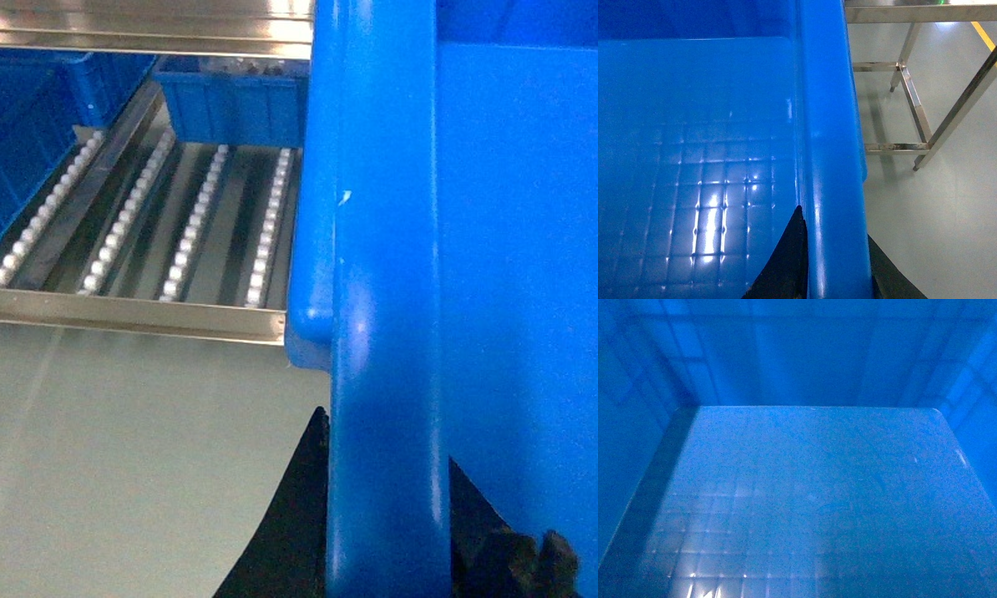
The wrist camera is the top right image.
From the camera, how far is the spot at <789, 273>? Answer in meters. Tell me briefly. Maybe 0.062 m.
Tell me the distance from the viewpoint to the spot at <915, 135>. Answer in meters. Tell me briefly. Roughly 1.344 m from the viewpoint.
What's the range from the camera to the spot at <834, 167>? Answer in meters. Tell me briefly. Approximately 0.073 m.
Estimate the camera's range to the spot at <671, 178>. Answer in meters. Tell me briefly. Roughly 0.230 m from the viewpoint.
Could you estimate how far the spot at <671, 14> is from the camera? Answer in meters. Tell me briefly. That's 0.271 m.
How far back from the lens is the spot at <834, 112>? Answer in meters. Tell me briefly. Looks like 0.076 m.
